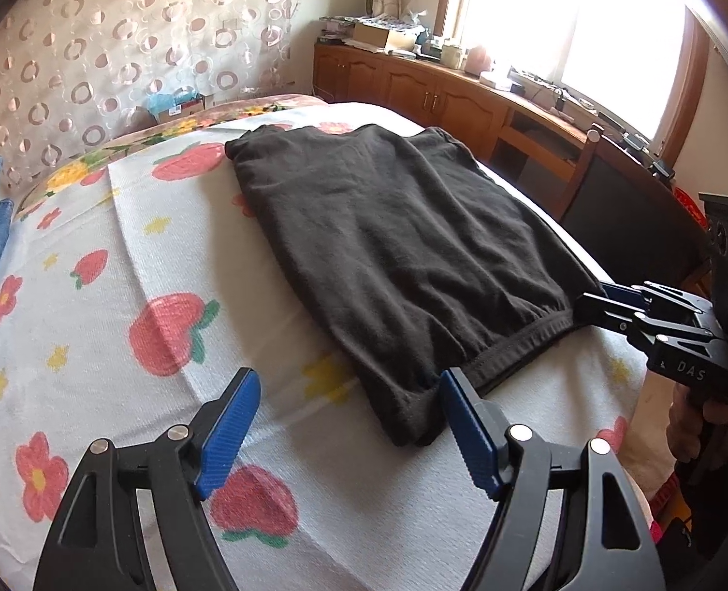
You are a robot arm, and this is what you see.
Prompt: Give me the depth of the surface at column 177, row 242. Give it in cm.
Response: About 16.2 cm.

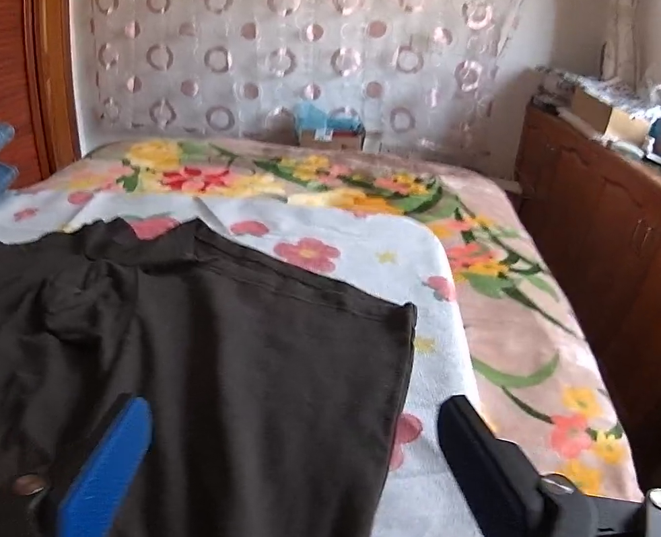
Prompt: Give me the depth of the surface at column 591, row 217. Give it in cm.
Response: About 142.4 cm.

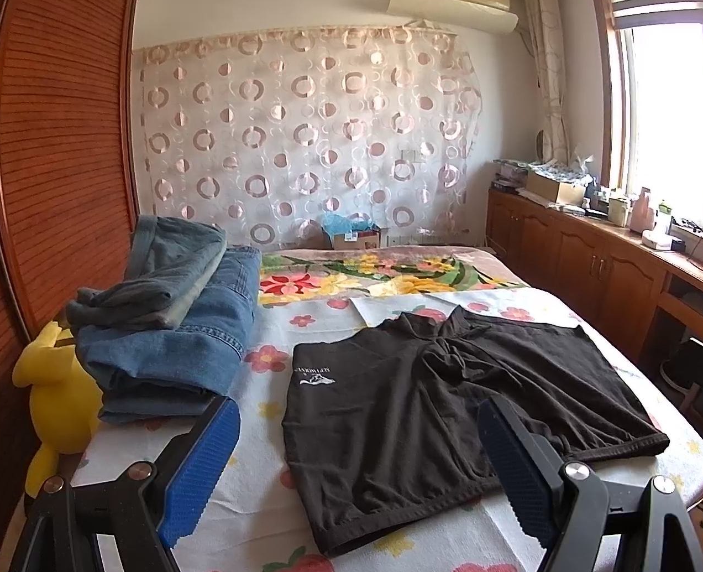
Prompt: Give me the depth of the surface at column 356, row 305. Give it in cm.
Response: About 51.6 cm.

